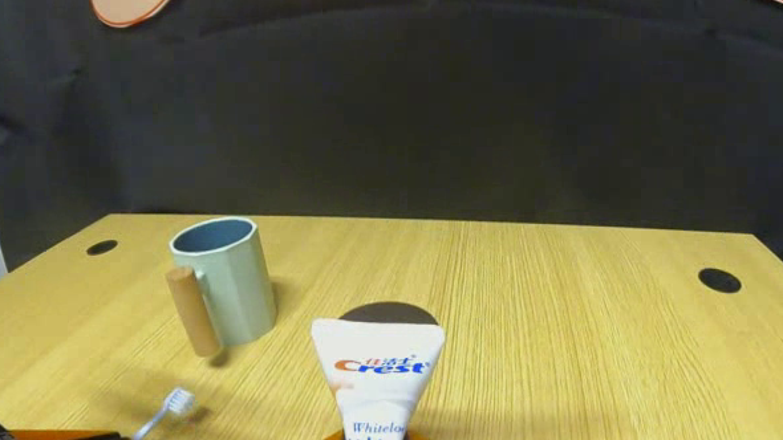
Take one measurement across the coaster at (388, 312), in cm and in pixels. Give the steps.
Physical size ≈ 7.6 cm
Opposite edges: (348, 310), (432, 314)
Size in the image = √((432 − 348)² + (314 − 310)²) = 84 px
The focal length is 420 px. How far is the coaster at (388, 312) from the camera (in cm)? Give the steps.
Depth = focal length × physical size ÷ size in the image = 420 × 7.6 ÷ 84 = 38.0 cm
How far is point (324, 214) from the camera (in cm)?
60.2
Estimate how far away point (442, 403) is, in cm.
27.3
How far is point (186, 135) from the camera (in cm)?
58.0
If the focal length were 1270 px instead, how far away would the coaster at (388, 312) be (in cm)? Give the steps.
Depth = focal length × physical size ÷ size in the image = 1270 × 7.6 ÷ 84 = 114.9 cm
